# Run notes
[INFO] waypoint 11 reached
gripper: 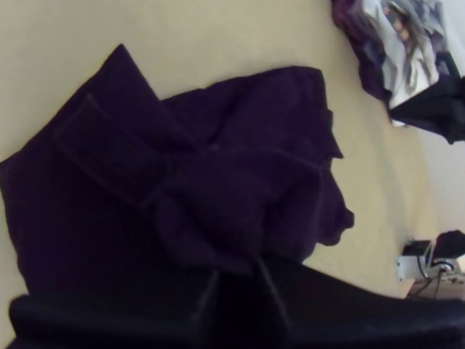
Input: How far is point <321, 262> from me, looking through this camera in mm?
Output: Roughly 413 mm.
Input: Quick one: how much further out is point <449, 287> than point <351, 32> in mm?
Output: Roughly 428 mm.
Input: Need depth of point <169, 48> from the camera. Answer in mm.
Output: Roughly 311 mm.
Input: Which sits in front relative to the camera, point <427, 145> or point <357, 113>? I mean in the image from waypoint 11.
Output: Point <357, 113>.
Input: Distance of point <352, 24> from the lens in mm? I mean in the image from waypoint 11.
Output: Roughly 513 mm.
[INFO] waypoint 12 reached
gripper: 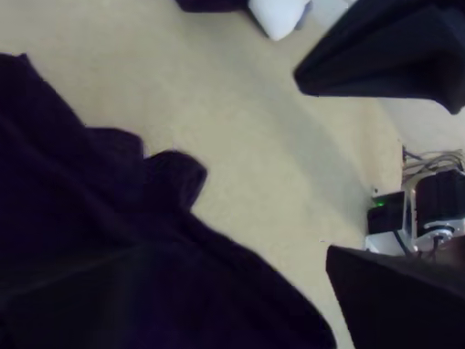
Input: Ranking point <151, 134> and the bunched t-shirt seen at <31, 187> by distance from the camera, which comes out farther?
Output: Point <151, 134>.
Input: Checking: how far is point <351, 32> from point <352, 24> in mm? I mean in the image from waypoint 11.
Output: Roughly 16 mm.
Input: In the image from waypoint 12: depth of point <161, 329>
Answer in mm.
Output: Roughly 180 mm.
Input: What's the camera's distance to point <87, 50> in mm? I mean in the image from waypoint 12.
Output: Roughly 201 mm.
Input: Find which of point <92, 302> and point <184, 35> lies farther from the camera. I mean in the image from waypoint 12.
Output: Point <184, 35>.
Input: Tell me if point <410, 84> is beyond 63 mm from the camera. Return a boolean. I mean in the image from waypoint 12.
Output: True
